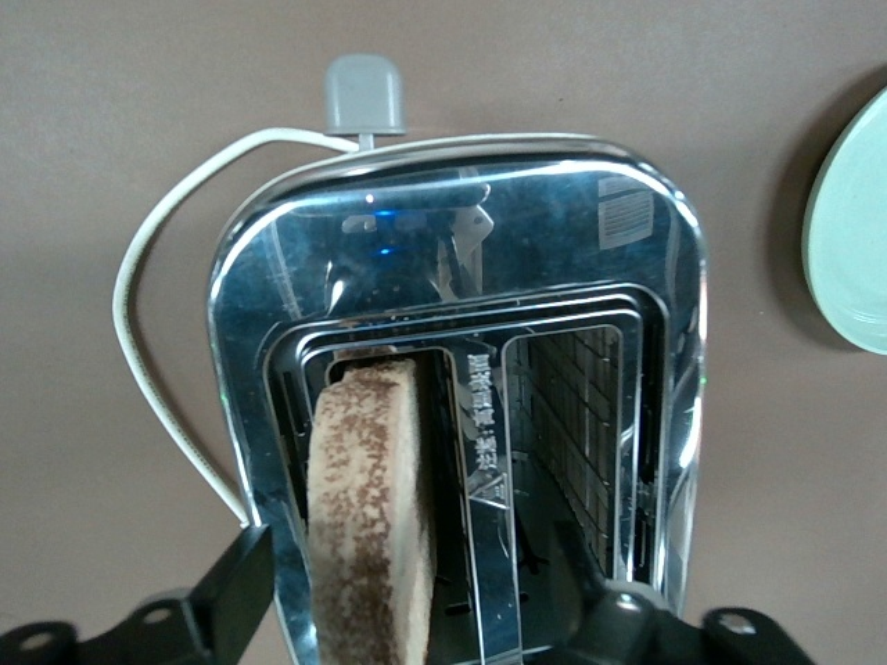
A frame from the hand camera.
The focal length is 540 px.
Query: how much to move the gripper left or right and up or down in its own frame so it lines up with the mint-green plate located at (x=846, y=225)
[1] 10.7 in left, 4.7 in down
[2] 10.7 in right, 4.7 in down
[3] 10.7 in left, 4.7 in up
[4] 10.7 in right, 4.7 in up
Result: 4
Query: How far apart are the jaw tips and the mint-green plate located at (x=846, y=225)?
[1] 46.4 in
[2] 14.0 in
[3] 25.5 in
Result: 2
